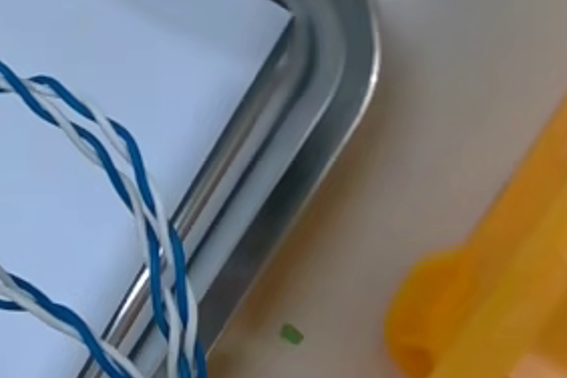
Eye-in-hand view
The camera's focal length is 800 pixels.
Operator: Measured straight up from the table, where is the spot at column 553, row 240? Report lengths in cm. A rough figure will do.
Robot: Its height is 7cm.
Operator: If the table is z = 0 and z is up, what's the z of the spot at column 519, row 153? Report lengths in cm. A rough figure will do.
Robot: Its height is 0cm.
